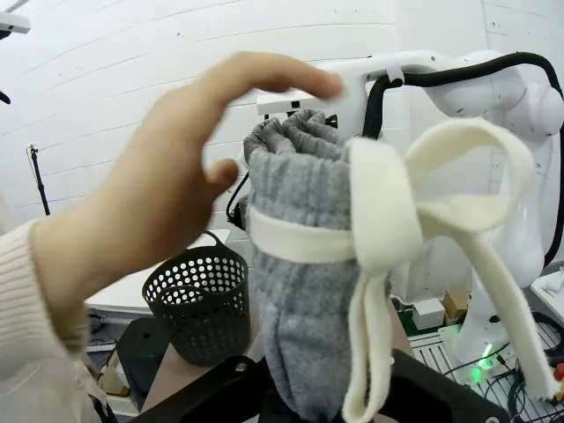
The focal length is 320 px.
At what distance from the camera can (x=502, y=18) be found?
1.291 metres

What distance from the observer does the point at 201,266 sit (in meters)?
0.777

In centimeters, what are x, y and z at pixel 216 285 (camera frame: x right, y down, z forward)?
(-16.7, 18.1, 80.5)

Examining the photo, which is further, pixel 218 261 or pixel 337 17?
pixel 337 17

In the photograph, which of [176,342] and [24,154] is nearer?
[176,342]

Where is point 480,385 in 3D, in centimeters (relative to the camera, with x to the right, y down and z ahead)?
(51.9, 44.1, 62.5)

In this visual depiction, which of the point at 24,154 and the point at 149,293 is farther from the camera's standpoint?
the point at 24,154

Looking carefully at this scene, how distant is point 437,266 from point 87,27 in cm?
260.3

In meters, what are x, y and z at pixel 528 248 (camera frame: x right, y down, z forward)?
(0.493, 0.067, 0.496)

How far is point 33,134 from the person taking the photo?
5.393 feet

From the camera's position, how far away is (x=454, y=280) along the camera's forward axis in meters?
1.811

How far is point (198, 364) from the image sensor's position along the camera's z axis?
2.161 ft

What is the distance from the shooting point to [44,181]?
1.757 m

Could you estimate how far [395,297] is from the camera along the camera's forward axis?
186.0 cm

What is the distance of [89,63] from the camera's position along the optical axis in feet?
4.973

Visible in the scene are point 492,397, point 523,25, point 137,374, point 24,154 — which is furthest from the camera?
point 24,154

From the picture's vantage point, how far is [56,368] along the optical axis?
0.396m

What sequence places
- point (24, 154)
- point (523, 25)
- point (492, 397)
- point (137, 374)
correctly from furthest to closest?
point (24, 154)
point (523, 25)
point (137, 374)
point (492, 397)

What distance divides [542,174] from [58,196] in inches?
94.58

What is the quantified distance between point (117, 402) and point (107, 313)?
0.870 meters

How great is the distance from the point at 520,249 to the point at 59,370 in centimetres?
88.5

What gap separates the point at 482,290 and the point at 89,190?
2059mm

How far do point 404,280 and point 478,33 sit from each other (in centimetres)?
154.6
